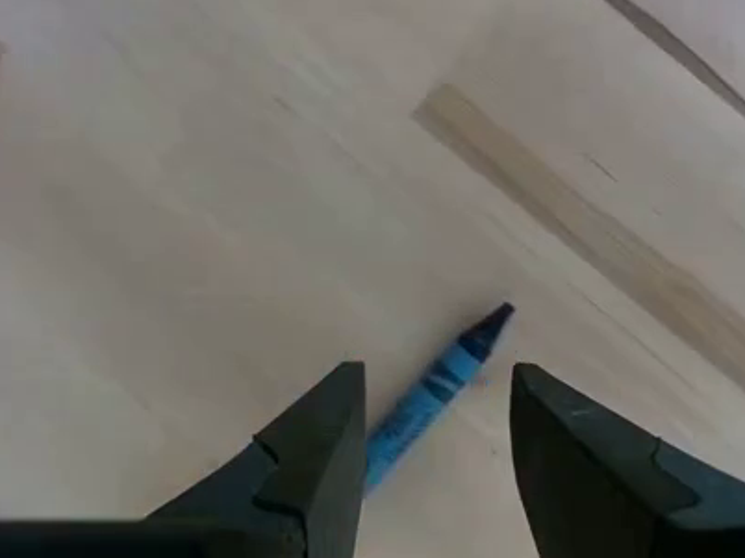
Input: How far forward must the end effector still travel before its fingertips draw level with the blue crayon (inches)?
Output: about 0.8 inches
